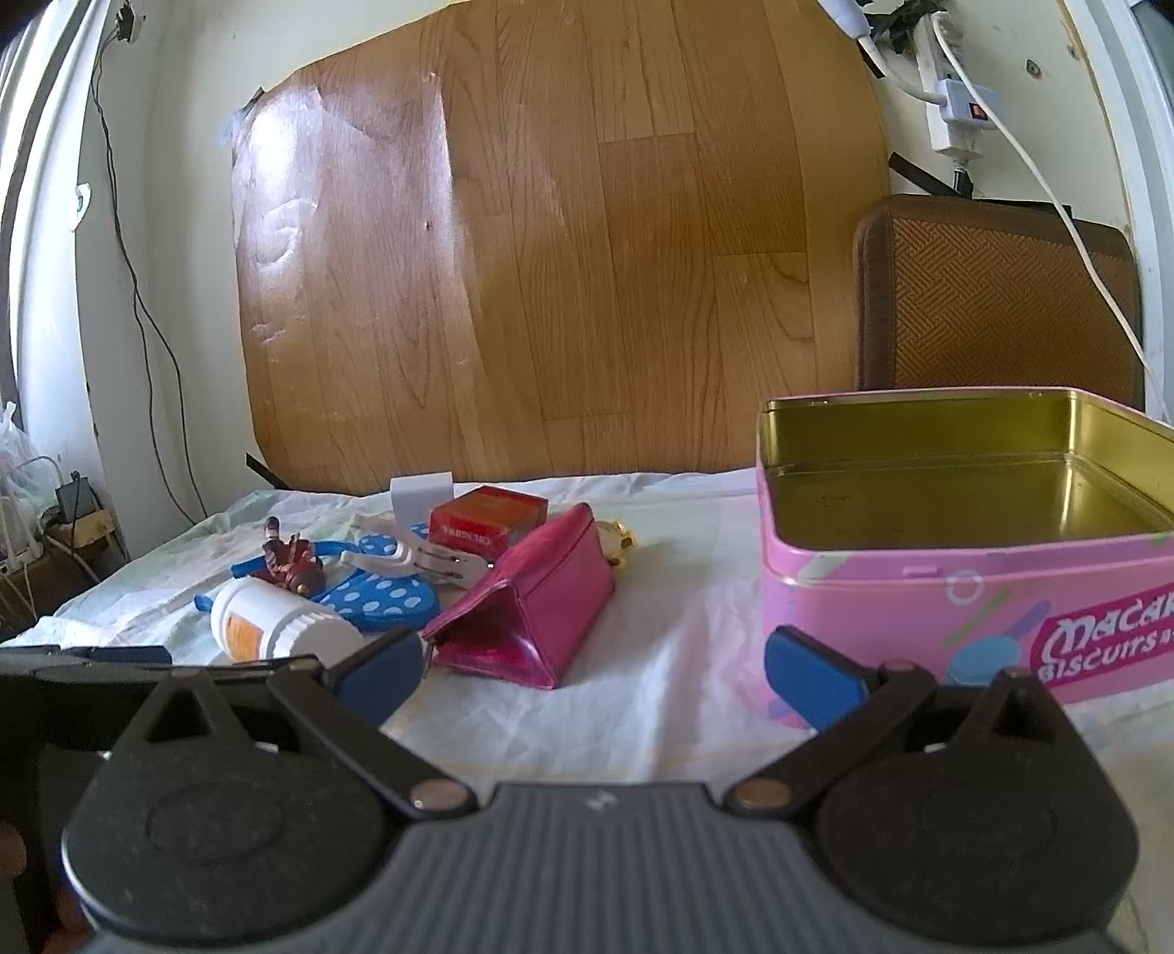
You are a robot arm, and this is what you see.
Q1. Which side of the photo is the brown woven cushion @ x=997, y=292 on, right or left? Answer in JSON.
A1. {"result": "right"}

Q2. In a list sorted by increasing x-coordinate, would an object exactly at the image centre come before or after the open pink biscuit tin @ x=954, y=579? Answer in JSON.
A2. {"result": "before"}

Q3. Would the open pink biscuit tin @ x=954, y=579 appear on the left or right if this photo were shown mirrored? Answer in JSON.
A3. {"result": "left"}

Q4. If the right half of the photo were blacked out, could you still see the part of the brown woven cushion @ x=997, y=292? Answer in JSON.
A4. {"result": "no"}

